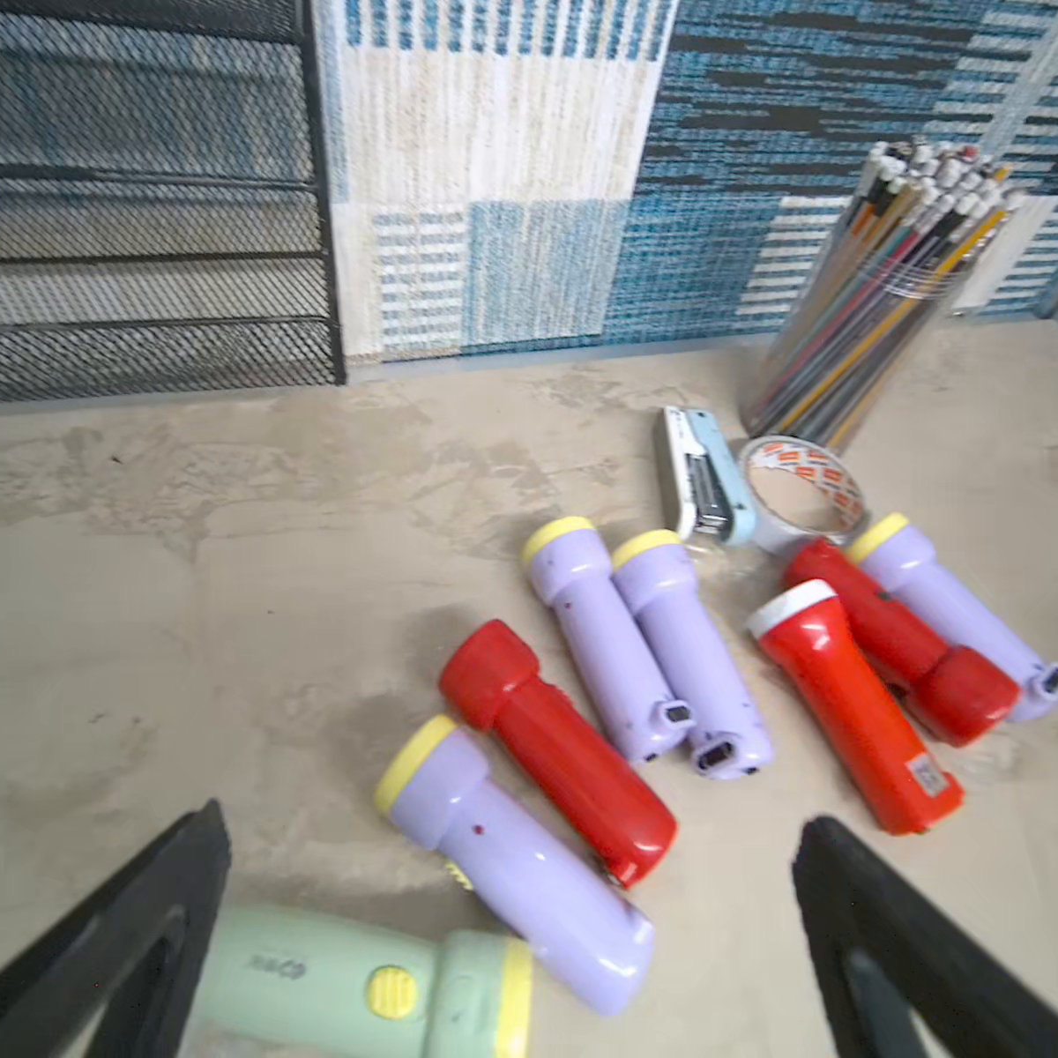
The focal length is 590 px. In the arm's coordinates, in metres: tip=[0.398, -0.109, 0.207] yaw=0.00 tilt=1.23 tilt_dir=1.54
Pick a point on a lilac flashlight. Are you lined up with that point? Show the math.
Lilac flashlight: at (586, 935)
Going straight down, the gripper lands at: (477, 989)
Gap right in the picture ≈ 0.041 m
Gap up in the picture ≈ 0.017 m
Picture right, in the arm's axes = (cos(yaw), sin(yaw)) = (cos(0.00), sin(0.00)) = (1.000, 0.000)
Picture up, in the arm's axes = (-sin(yaw), cos(yaw)) = (0.000, 1.000)
Move = gap right * picture right + gap up * picture up = 0.041 * (1.000, 0.000) + 0.017 * (0.000, 1.000) = (0.041, 0.017) m
New position = tip + move = (0.398, -0.109) + (0.041, 0.017) = (0.439, -0.092) m
Distance to move = sqrt(0.041^2 + 0.017^2) = 0.044 m
Lined up (within 0.02 m)? 0.044 >= 0.02, so no
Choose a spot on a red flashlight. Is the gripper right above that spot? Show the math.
Red flashlight: at (493, 685)
Going straight down, the gripper lands at: (477, 989)
Gap right in the picture ≈ 0.001 m
Gap up in the picture ≈ 0.106 m
Picture right, in the arm's axes = (cos(yaw), sin(yaw)) = (cos(0.00), sin(0.00)) = (1.000, 0.000)
Picture up, in the arm's axes = (-sin(yaw), cos(yaw)) = (0.000, 1.000)
Move = gap right * picture right + gap up * picture up = 0.001 * (1.000, 0.000) + 0.106 * (0.000, 1.000) = (0.001, 0.106) m
New position = tip + move = (0.398, -0.109) + (0.001, 0.106) = (0.399, -0.003) m
Distance to move = sqrt(0.001^2 + 0.106^2) = 0.106 m
Lined up (within 0.02 m)? 0.106 >= 0.02, so no
